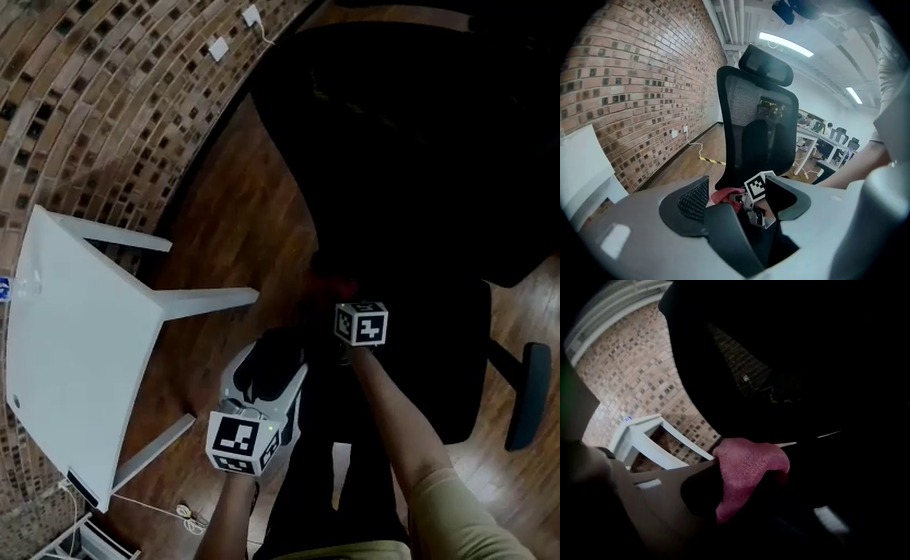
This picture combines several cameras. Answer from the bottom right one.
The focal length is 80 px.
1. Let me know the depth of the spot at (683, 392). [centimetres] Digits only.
71.9
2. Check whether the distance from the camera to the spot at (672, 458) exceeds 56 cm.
Nope.
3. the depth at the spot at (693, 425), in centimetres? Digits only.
81.0
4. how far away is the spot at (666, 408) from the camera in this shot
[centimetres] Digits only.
64.1
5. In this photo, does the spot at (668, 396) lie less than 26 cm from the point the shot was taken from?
Nope.
